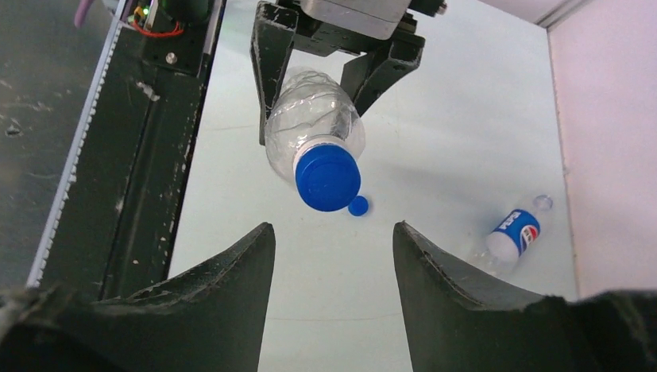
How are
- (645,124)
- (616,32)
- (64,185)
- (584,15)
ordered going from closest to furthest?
(64,185), (645,124), (616,32), (584,15)

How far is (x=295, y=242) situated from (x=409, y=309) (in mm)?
375

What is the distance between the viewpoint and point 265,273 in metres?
0.13

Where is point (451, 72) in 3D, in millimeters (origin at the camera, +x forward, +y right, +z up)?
(661, 240, 220)

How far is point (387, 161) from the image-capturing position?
56.1 cm

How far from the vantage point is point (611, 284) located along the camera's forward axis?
1.973 ft

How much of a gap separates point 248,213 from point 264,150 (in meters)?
0.09

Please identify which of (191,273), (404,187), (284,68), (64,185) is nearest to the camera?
(191,273)

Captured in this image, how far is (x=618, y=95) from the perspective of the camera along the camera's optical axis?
64.7cm

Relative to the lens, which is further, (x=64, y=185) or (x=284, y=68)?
(x=64, y=185)

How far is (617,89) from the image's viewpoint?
64.9 cm

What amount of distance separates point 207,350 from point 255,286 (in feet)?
0.13

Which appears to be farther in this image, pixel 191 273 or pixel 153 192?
pixel 153 192

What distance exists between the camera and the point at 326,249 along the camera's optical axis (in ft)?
1.61

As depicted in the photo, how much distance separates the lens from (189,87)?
1.574ft

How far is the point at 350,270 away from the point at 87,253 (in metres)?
0.33

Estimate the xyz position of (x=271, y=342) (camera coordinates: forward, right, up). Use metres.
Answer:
(0.436, -0.073, -0.201)

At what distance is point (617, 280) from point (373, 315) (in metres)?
0.46

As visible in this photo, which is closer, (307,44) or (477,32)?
(307,44)

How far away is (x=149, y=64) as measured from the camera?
0.47 m

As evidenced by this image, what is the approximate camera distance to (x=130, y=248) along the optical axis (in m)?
0.41

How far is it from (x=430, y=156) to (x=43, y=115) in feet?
1.81

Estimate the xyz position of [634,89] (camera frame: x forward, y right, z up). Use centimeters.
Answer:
(62.3, 57.2, 18.0)
